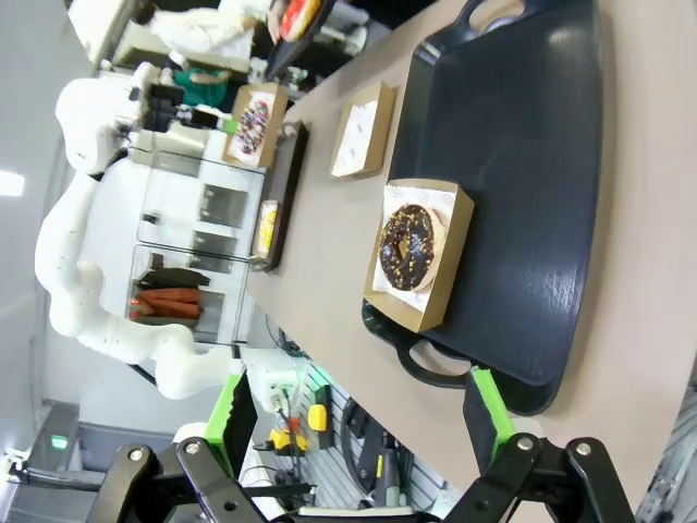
Pixel (516, 481) is how far from the camera, in millimetres?
Answer:
76 millimeters.
how far away is pixel (135, 56) from pixel (472, 158)
Answer in millimetres.
Answer:
5290 millimeters.
farther from camera: pixel (118, 291) than pixel (590, 460)?
Answer:
Yep.
